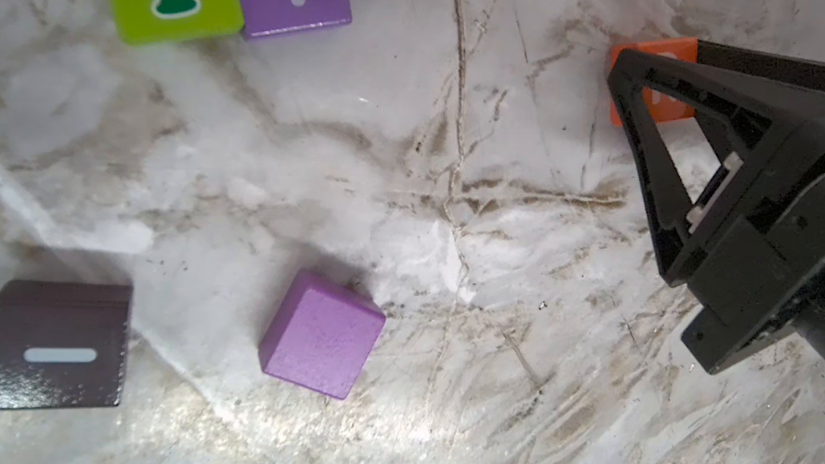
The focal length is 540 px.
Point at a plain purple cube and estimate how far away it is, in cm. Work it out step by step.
Pixel: (321, 336)
Edge pixels: (297, 384), (345, 289)
Size in pixels = √((345 − 297)² + (384 − 289)²) = 106 px
Actual size ≈ 3.2 cm
Depth = focal length × actual size / size in pixels = 540 × 3.2 / 106 = 16.3 cm
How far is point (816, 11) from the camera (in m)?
0.255
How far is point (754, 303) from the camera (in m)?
0.138
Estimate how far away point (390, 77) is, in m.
0.177
